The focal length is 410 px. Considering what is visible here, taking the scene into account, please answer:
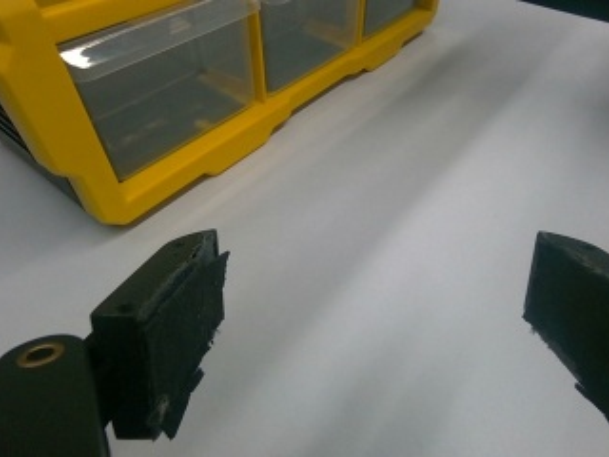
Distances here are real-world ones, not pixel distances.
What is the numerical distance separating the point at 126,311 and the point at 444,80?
37.2 cm

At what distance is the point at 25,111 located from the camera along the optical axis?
0.583ft

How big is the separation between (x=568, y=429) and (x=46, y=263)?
0.28 metres

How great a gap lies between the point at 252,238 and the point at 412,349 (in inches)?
4.38

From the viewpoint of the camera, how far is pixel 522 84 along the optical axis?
14.51 inches

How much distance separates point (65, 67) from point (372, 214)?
0.573 ft

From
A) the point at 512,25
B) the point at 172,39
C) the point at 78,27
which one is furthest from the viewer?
the point at 512,25

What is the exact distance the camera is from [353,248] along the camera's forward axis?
24.4 centimetres

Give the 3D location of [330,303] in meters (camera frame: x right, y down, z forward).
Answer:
(0.014, 0.040, 0.220)

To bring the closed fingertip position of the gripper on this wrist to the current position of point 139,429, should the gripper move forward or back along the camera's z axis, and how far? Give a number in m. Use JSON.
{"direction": "back", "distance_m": 0.040}

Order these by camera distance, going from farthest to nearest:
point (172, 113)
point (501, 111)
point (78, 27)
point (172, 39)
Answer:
point (501, 111)
point (172, 113)
point (172, 39)
point (78, 27)

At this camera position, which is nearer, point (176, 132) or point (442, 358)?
point (442, 358)

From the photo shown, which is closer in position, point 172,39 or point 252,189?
point 172,39

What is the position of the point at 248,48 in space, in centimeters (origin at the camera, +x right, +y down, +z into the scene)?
(-3.6, -11.6, 26.9)

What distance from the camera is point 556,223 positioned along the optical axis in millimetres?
255

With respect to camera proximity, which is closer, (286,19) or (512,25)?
(286,19)

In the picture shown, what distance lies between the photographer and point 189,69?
24.4 cm

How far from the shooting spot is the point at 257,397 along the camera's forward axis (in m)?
0.19

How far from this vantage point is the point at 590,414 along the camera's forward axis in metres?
0.18

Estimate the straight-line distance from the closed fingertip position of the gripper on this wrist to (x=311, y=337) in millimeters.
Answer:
107

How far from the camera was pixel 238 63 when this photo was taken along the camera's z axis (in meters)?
0.27

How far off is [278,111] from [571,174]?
8.67 inches

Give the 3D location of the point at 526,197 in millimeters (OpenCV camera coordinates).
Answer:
(153, -22, 272)

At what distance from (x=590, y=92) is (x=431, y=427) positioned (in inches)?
13.88

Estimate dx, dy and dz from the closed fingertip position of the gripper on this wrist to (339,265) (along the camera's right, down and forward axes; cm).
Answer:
(0.1, 1.4, 12.4)

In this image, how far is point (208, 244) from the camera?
9.4 centimetres

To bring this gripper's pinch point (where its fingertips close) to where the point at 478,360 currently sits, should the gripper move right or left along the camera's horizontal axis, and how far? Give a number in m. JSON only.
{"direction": "right", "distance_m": 0.067}
